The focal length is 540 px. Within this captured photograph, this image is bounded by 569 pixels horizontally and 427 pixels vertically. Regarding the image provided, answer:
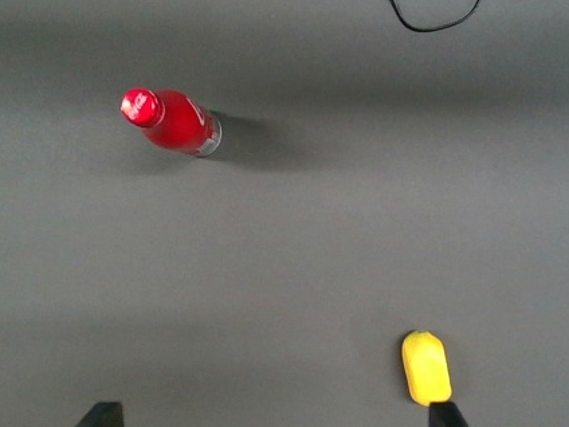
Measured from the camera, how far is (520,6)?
1.906 feet

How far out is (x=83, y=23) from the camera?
60.5cm

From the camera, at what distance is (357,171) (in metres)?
0.600

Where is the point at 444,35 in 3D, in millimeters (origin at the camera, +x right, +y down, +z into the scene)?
(176, -195, 587)

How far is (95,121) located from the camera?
61.1 cm

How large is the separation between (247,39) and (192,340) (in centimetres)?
34.8

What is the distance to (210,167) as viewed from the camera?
23.90 inches

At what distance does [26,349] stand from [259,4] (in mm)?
477

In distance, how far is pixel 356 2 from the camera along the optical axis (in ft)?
1.931

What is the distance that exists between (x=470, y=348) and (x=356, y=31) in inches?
15.05

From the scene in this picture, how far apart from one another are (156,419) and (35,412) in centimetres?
14.2

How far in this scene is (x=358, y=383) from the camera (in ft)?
2.010

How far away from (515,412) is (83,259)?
53.1 centimetres

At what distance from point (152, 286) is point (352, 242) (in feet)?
0.773

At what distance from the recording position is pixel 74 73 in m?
0.610

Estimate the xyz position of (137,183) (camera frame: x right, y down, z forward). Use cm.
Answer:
(-16.6, -3.4, 61.1)

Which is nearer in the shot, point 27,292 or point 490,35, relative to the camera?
point 490,35

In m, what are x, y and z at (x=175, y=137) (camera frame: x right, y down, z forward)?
(-0.094, -0.065, 0.465)

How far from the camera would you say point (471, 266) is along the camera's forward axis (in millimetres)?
600

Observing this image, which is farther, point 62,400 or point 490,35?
point 62,400
